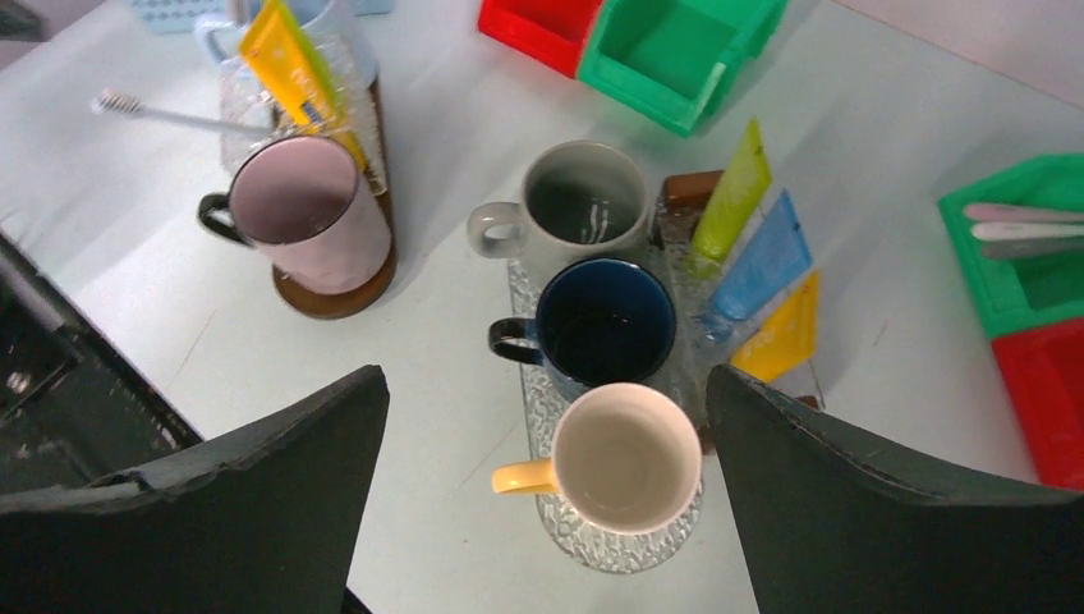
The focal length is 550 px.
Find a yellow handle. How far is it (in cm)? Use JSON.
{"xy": [524, 479], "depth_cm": 29.9}
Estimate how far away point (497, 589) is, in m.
0.364
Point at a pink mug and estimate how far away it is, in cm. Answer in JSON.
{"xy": [299, 211], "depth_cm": 41.9}
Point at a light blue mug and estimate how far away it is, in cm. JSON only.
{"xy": [344, 35], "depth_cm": 44.8}
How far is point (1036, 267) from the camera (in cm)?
42.7
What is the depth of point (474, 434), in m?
0.404
